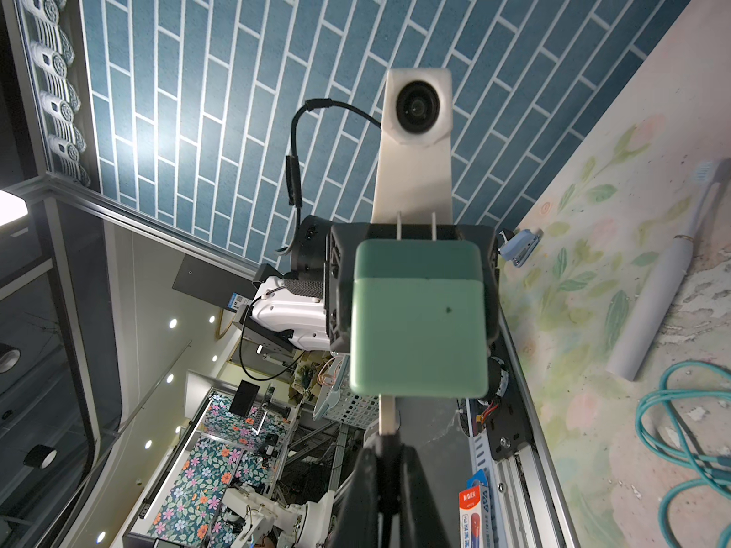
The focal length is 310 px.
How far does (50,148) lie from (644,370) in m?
1.07

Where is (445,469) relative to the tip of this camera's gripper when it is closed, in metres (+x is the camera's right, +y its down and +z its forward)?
(0.130, 0.252, 0.408)

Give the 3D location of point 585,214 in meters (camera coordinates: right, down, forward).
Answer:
(0.315, -0.078, 0.425)

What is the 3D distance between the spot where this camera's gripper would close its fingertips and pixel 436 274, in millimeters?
56

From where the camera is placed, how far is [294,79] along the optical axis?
1.809ft

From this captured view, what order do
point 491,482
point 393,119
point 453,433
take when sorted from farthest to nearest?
point 453,433, point 491,482, point 393,119

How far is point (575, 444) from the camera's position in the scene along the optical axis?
311mm

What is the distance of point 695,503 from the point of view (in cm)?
20.6

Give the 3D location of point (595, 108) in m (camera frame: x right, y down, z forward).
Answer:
(0.388, -0.260, 0.505)

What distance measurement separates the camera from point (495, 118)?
540 millimetres

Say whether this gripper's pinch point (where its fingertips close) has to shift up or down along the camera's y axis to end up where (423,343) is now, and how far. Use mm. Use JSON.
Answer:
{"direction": "up", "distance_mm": 34}

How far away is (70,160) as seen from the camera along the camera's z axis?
0.70 meters

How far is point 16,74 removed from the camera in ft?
2.02

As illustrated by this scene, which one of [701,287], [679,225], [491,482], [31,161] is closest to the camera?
[701,287]

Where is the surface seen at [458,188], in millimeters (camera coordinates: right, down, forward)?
(189, -158, 612)

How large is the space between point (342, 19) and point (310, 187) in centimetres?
26.8

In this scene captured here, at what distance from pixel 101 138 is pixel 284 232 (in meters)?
0.40

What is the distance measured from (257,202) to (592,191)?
62.0 centimetres

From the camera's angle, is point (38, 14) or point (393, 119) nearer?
point (393, 119)

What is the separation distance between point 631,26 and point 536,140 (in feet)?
0.58

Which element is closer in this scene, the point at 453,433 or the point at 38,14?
the point at 453,433

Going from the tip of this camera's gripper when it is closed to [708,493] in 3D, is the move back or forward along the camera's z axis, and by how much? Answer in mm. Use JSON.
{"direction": "forward", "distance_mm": 109}

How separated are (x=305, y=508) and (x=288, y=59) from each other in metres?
1.05

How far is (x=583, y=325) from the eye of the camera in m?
0.36

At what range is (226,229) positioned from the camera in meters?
0.74

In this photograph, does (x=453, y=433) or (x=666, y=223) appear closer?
(x=666, y=223)

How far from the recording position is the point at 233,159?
0.65m
